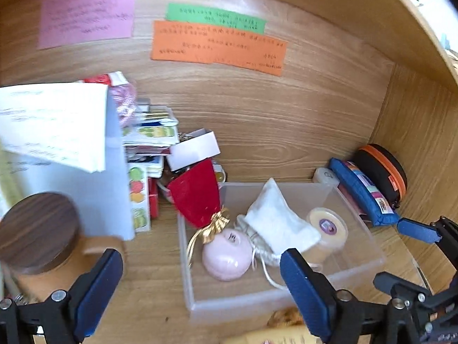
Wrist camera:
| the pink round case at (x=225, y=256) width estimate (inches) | 2.5 |
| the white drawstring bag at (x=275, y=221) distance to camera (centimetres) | 24.3 |
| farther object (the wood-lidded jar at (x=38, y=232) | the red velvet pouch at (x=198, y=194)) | red velvet pouch |
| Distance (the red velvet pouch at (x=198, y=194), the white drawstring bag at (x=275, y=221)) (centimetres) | 9.7 |
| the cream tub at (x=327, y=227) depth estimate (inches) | 9.7 |
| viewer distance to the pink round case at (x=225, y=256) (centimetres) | 23.5 |
